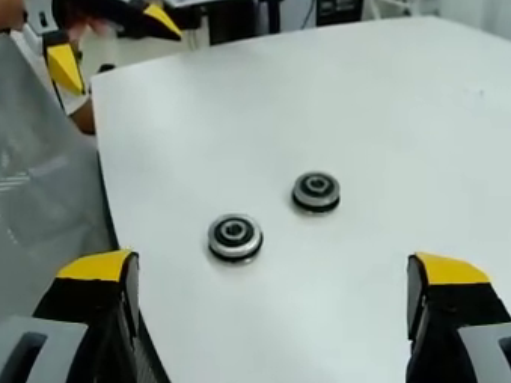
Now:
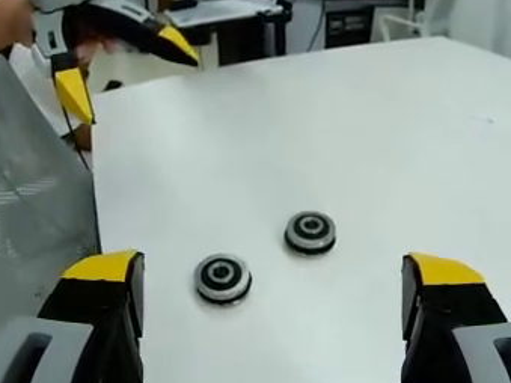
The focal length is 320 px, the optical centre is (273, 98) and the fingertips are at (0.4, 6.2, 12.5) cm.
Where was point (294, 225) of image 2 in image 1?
[301, 184]
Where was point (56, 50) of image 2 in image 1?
[47, 28]
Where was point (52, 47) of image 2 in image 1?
[43, 26]
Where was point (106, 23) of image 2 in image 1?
[93, 4]
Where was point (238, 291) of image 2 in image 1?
[250, 248]
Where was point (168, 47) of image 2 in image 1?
[155, 26]
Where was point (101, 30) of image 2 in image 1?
[89, 11]
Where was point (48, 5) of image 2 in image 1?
out of view
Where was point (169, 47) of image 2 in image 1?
[157, 26]
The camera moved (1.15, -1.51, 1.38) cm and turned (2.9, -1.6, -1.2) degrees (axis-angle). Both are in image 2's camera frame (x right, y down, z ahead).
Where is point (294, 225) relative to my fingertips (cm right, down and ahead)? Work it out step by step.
Same point in image 1: (301, 184)
Lens distortion: too large to triangulate
Estimated depth ≈ 25.9 cm
Right of the camera ≈ 1.8 cm
Down from the camera ≈ 10.9 cm
From the fingertips = (right, down, depth) − fingertips = (1.8, 10.9, 25.9) − (0.4, 6.2, 12.5) = (1.4, 4.7, 13.4) cm
Between the fingers? no
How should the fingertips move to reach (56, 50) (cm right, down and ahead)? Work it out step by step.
Same point in image 1: (47, 28)
Lens distortion: too large to triangulate
Estimated depth ≈ 23.6 cm
Right of the camera ≈ -19.3 cm
Down from the camera ≈ -4.3 cm
From the fingertips = (right, down, depth) − fingertips = (-19.3, -4.3, 23.6) − (0.4, 6.2, 12.5) = (-19.7, -10.5, 11.1) cm
Between the fingers? no
